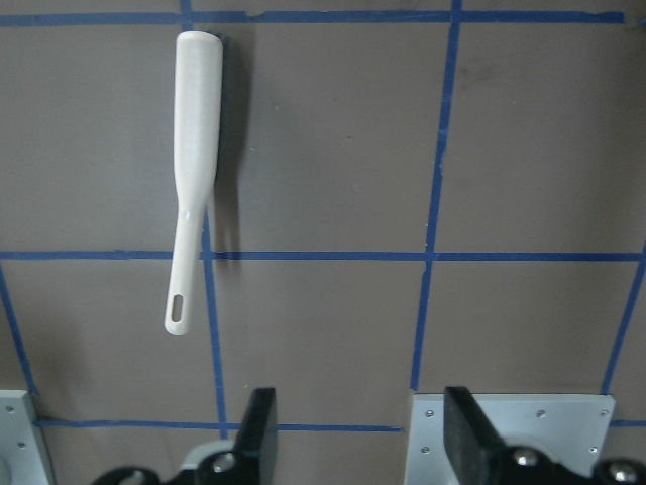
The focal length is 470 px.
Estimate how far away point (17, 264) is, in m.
0.522
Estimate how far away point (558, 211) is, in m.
0.492
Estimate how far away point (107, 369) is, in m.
0.576
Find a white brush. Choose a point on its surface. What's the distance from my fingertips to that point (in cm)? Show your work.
Where the fingertips would meet: at (360, 415), depth ≈ 16.0 cm
White brush: at (198, 61), depth ≈ 38.9 cm
Ahead = object depth - fingertip depth = 38.9 - 16.0 = 22.9 cm
Right of the fingertips ≈ -12.0 cm
Down from the fingertips ≈ -20.9 cm
Distance = √(ahead² + right² + down²) = √(22.9² + (-12.0)² + (-20.9)²) = 33.2 cm
